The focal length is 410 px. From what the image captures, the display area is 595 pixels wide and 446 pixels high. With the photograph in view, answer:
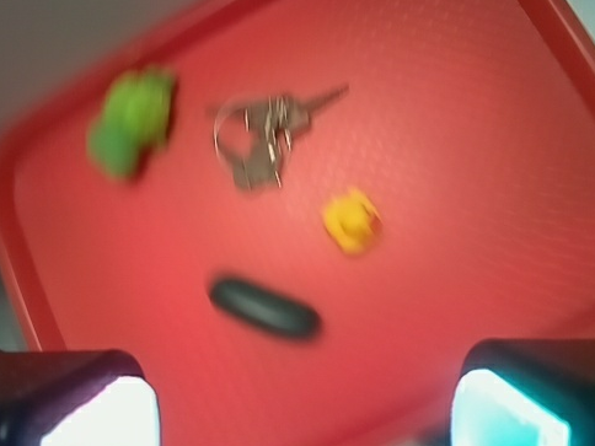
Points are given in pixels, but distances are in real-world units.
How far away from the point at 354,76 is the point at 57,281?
0.807 ft

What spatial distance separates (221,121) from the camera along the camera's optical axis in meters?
0.266

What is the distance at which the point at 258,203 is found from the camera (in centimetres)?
25.8

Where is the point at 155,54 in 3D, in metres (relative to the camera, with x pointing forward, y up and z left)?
(0.273, 0.115, 0.097)

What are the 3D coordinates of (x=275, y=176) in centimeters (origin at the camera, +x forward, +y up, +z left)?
(25.6, 2.9, 1.3)

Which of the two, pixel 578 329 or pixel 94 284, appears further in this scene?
pixel 94 284

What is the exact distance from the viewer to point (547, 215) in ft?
0.767

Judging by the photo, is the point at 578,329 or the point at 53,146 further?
the point at 53,146

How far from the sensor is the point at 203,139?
10.50 inches

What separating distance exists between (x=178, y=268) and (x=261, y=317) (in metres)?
0.067

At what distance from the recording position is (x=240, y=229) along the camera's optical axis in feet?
0.849

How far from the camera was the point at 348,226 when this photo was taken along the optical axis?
0.239 m

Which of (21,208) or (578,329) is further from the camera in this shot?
(21,208)

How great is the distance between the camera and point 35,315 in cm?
27.1

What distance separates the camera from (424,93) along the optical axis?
250mm

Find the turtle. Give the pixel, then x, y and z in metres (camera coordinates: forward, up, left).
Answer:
[132, 122], at (0.260, 0.066, 0.107)

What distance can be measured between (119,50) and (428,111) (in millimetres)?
211

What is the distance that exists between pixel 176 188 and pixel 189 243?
0.038 meters
